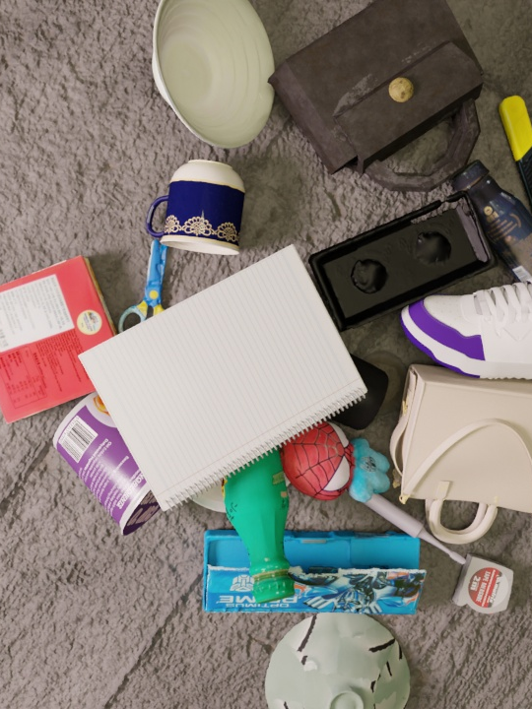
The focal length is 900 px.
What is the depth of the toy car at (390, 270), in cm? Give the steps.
Edge pixels: (321, 296), (481, 226)
Actual size ≈ 19.3 cm
Size in pixels = √((481 − 321)² + (296 − 226)²) = 175 px
Distance from the camera = focal length × actual size ÷ size in pixels = 900 × 19.3 ÷ 175 = 99.3 cm
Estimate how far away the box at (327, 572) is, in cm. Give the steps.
Edge pixels: (202, 569), (426, 573)
Actual size ≈ 24.8 cm
Size in pixels = √((426 − 202)² + (573 − 569)²) = 224 px
Distance from the camera = focal length × actual size ÷ size in pixels = 900 × 24.8 ÷ 224 = 99.6 cm
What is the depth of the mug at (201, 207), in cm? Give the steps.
Edge pixels: (149, 208), (243, 208)
Actual size ≈ 10.2 cm
Size in pixels = 243 − 149 = 94 px
Distance from the camera = focal length × actual size ÷ size in pixels = 900 × 10.2 ÷ 94 = 97.7 cm
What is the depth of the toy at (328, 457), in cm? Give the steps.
Edge pixels: (287, 442), (387, 491)
Actual size ≈ 12.2 cm
Size in pixels = √((387 − 287)² + (491 − 442)²) = 111 px
Distance from the camera = focal length × actual size ÷ size in pixels = 900 × 12.2 ÷ 111 = 98.9 cm
